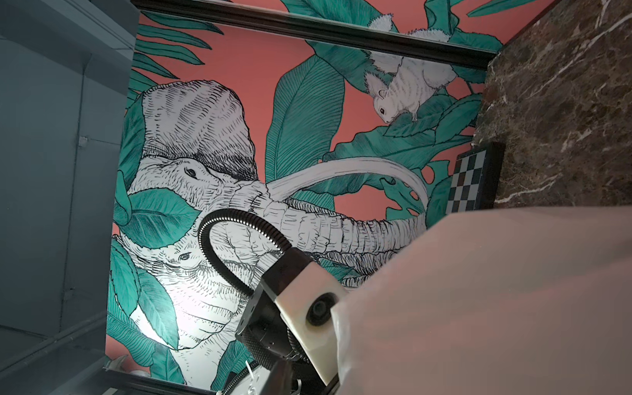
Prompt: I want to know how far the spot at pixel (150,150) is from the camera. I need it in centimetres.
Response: around 74.5cm

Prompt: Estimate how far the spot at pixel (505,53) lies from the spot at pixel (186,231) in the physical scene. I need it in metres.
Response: around 0.883m

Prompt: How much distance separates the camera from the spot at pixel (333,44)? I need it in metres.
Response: around 0.720m

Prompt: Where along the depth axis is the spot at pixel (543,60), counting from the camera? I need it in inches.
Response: around 17.8in

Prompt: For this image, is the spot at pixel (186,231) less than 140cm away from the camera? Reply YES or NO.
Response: YES

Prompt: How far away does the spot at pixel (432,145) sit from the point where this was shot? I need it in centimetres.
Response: around 70.0cm

